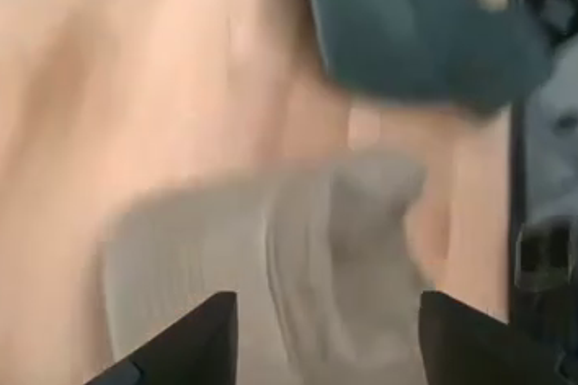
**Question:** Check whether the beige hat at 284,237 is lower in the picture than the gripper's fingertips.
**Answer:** No

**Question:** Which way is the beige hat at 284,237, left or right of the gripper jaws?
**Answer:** Left

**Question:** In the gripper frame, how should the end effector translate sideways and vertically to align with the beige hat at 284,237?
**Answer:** 1.0 cm left, then 3.5 cm down

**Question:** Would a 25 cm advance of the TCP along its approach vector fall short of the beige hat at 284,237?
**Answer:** No

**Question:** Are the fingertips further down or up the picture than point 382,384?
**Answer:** Up

